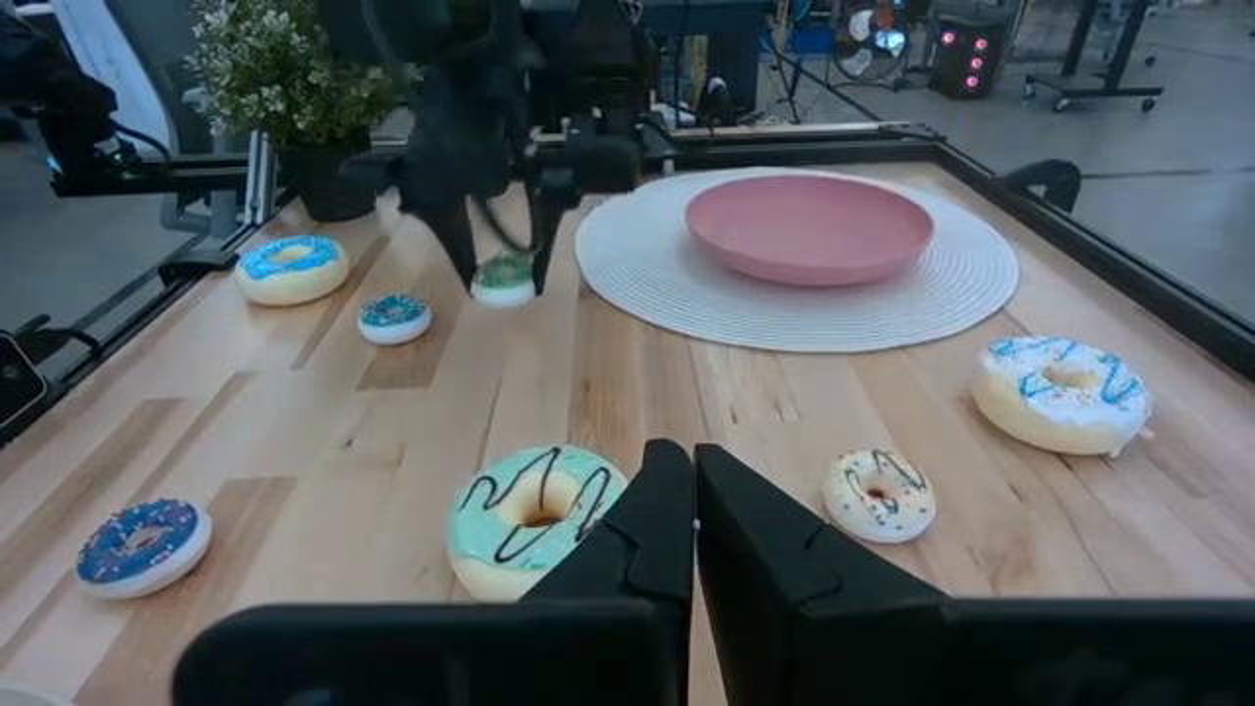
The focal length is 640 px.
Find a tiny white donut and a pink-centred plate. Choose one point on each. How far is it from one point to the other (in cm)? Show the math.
Tiny white donut: pixel (877, 491), depth ≈ 28.9 cm
Pink-centred plate: pixel (808, 232), depth ≈ 54.4 cm
Gap across the image ≈ 17.3 cm
Depth gap = 54.4 - 28.9 = 25.5 cm
Distance = √(gap across the image² + depth gap²) = √(17.3² + 25.5²) = 30.8 cm
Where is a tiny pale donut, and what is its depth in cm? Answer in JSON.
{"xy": [295, 271], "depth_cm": 47.3}
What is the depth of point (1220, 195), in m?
2.49
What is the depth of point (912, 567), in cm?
27.2
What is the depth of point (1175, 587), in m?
0.26
